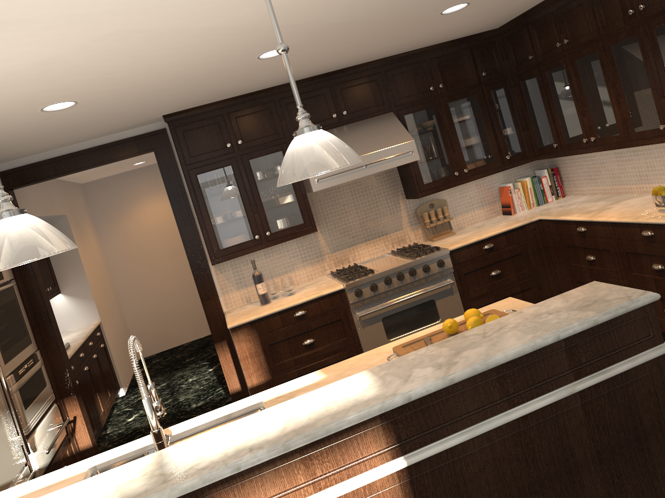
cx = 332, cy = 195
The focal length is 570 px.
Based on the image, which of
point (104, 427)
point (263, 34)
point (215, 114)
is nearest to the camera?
point (263, 34)

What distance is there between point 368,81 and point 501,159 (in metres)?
1.41

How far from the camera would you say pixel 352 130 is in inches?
189

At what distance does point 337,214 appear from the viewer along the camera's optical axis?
5130 mm

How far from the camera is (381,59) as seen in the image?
194 inches

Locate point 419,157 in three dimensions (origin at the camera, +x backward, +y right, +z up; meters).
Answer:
(-5.01, 0.76, 0.32)

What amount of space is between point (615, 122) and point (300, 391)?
3.08 m

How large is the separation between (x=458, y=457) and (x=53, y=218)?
5795 mm

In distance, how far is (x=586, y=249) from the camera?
4447 millimetres

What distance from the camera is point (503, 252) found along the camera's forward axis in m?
4.83

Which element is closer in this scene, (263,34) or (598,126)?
(263,34)

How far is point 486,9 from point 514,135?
144 centimetres

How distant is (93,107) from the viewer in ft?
11.6

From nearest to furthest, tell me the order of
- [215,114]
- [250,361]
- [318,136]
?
1. [318,136]
2. [250,361]
3. [215,114]

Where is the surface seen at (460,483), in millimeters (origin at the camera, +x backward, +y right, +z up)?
(-1810, 403, -912)

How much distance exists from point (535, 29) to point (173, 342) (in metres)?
6.29

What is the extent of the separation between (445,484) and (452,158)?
3565mm

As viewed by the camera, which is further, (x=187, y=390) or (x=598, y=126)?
(x=187, y=390)

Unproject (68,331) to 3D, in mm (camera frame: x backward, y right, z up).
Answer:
(-6366, -2931, -1521)

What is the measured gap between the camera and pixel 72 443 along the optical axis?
4.48 metres

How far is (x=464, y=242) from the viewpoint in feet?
15.6

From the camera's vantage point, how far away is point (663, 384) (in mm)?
1976
